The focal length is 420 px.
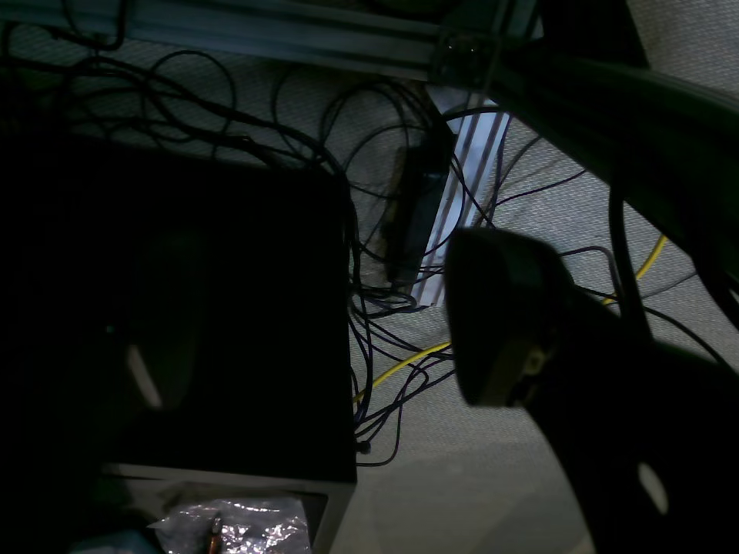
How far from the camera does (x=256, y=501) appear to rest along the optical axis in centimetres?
24.5

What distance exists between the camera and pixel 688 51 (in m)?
0.617

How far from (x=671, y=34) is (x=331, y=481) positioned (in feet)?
2.385

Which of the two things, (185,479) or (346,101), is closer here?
(185,479)

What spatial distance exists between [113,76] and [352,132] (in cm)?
31.1

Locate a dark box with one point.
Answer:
(145,308)

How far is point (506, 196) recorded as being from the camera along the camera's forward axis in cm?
63.2

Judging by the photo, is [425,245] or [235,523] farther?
[425,245]

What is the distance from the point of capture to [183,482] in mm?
234

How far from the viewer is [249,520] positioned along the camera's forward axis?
0.828ft

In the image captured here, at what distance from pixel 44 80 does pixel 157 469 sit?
0.532 meters

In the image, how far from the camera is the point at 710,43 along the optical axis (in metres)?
0.611

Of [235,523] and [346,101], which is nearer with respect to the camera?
[235,523]

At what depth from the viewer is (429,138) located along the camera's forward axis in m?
0.563

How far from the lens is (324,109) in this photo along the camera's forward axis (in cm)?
54.6

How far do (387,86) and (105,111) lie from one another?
1.208ft

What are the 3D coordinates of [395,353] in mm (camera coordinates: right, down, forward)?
(44, 135, 742)

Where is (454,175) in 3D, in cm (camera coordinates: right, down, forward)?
(11.5, -13.9, 58.5)
